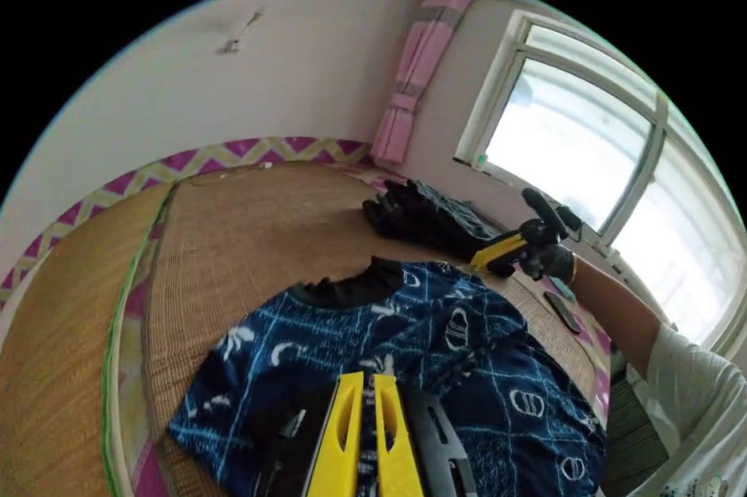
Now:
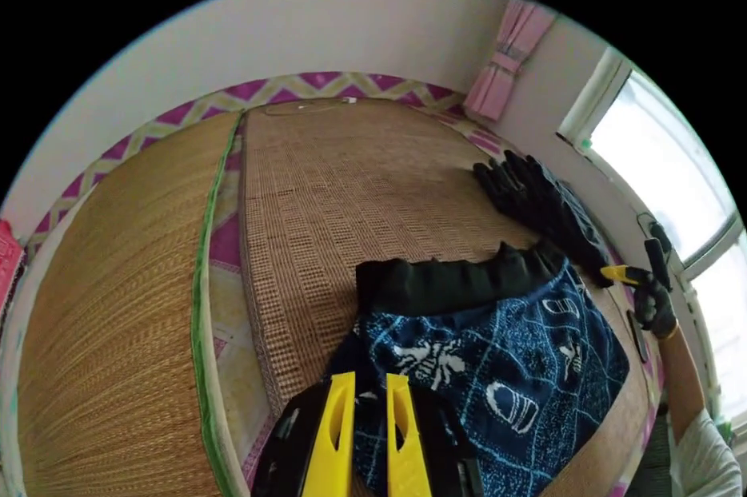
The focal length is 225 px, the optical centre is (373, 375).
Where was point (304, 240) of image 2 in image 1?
[192, 288]
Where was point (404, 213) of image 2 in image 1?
[281, 254]
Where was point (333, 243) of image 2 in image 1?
[215, 287]
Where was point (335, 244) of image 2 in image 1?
[216, 287]
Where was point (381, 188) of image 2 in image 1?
[267, 238]
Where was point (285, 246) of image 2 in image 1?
[177, 294]
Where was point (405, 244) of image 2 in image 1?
[276, 278]
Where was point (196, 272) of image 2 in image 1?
[111, 322]
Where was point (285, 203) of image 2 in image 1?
[185, 261]
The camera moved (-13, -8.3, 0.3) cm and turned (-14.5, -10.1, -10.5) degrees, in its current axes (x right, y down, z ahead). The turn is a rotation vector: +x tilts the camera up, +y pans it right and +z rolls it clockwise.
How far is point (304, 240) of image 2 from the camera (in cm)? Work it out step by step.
Match in image 1: (192, 288)
Lens distortion: too large to triangulate
Depth ≈ 31.5 cm
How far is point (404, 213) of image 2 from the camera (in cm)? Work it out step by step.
Match in image 1: (281, 254)
Lens distortion: too large to triangulate
Depth ≈ 37.3 cm
